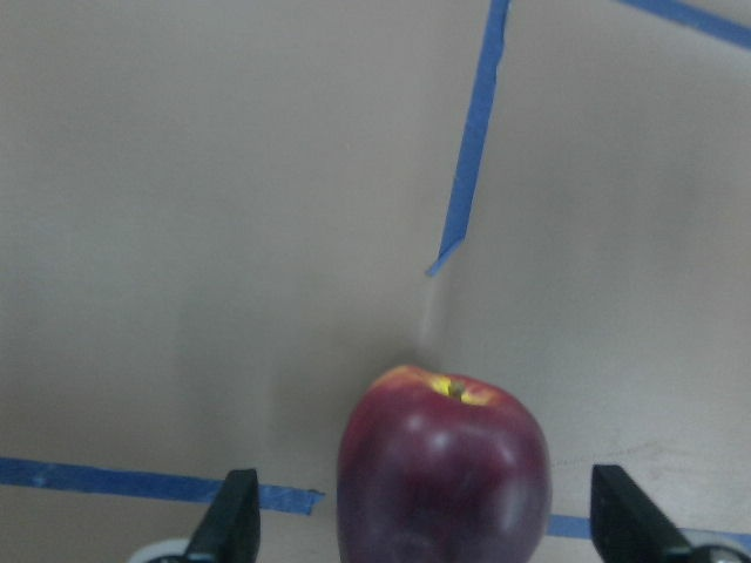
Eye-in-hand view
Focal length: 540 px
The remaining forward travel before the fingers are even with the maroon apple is 0.8 cm.
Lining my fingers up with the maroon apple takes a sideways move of 0.8 cm right.
